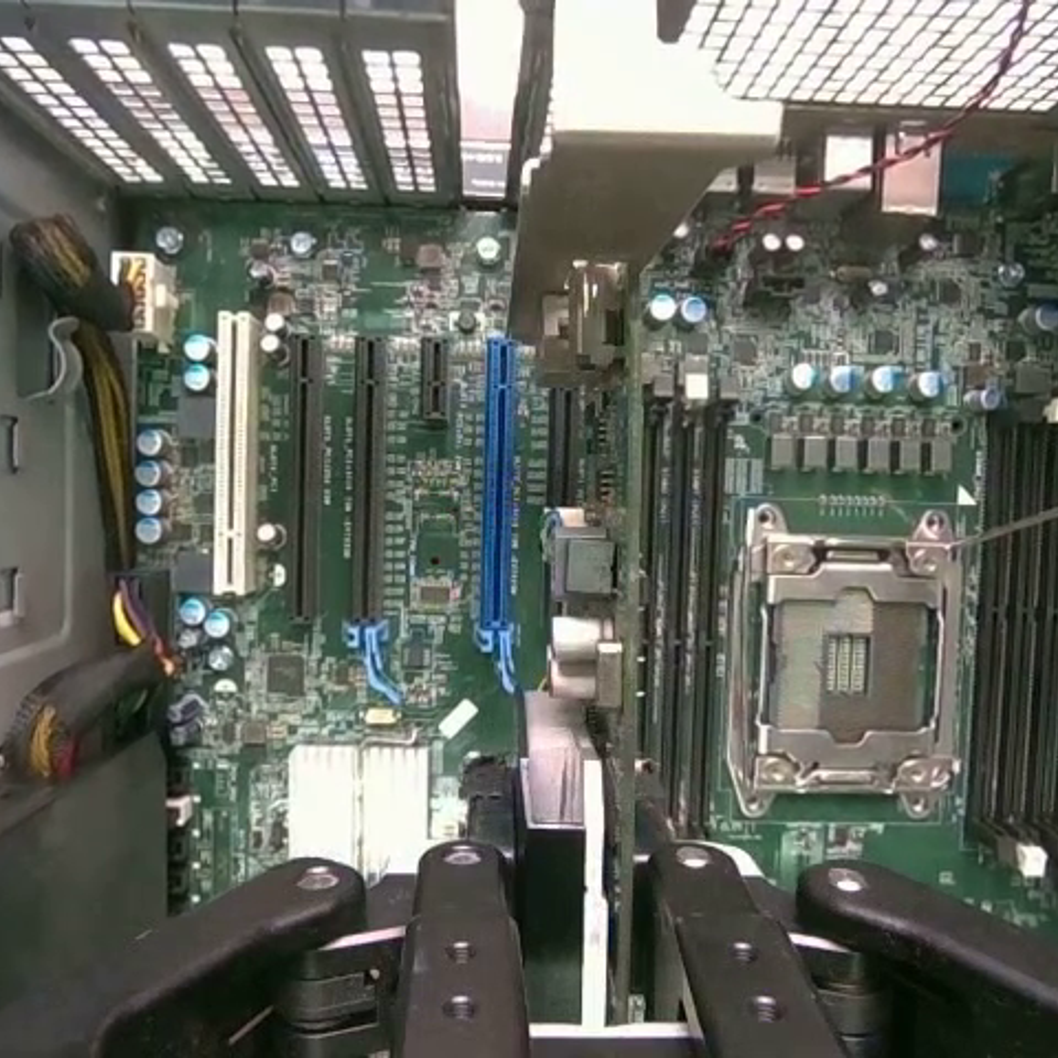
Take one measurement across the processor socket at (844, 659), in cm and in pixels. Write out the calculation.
Physical span ~ 8.3 cm
Opposite edges: (841, 792), (847, 538)
Apparent span = sqrt((847 - 841)**2 + (792 - 538)**2) = 254 px
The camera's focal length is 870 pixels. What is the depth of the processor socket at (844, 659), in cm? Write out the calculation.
Distance = focal length * physical span / apparent span = 870 * 8.3 / 254 = 28.4 cm
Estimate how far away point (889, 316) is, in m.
0.281
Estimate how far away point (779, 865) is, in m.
0.286
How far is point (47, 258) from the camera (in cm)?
20.4
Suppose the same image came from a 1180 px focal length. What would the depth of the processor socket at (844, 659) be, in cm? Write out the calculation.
Distance = focal length * physical span / apparent span = 1180 * 8.3 / 254 = 38.6 cm
